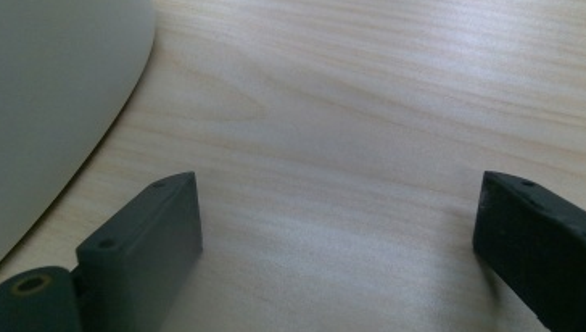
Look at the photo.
Which is at less depth: the surface at (181, 49) or the surface at (92, 65)? -> the surface at (92, 65)
Which is at less depth: the surface at (528, 236) or the surface at (5, 237)? -> the surface at (528, 236)
Which is at less depth: the surface at (379, 62) or the surface at (41, 16)? -> the surface at (41, 16)
